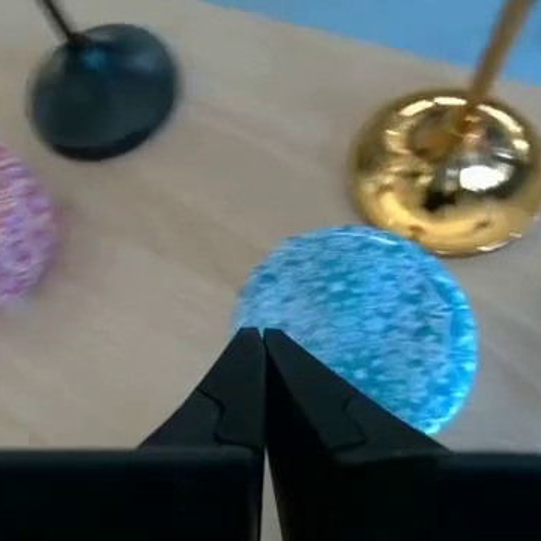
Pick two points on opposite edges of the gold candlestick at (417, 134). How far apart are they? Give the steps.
Real span ≈ 6.0 cm
Opposite edges: (353, 141), (529, 123)
Span in the image = √((529 − 353)² + (141 − 123)²) = 177 px
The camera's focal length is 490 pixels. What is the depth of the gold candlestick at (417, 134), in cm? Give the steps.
Distance from the camera = focal length × real span ÷ span in the image = 490 × 6.0 ÷ 177 = 16.6 cm
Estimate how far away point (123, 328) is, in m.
0.180
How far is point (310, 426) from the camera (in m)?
0.068
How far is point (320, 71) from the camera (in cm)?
20.2
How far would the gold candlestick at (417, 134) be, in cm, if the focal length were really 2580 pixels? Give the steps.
Distance from the camera = focal length × real span ÷ span in the image = 2580 × 6.0 ÷ 177 = 87.5 cm
